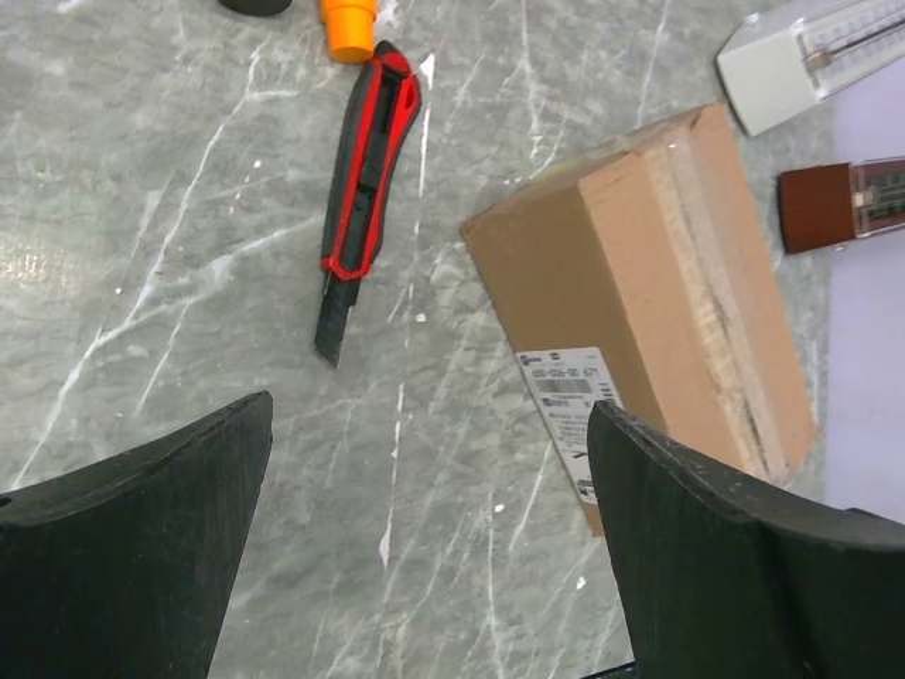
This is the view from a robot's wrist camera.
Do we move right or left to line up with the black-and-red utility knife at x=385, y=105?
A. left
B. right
A
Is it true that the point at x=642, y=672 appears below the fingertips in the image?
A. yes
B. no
A
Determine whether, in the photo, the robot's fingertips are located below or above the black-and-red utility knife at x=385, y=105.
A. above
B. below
B
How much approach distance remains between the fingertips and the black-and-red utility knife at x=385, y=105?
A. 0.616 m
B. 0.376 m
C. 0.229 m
C
